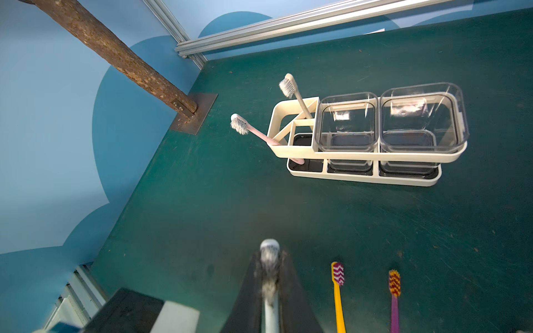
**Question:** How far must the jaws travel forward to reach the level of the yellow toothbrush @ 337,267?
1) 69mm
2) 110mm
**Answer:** 2) 110mm

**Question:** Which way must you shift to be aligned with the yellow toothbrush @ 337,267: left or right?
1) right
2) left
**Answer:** 1) right

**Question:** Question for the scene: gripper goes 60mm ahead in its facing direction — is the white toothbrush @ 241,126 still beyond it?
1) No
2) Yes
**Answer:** 2) Yes

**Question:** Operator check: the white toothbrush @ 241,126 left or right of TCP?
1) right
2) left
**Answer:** 2) left

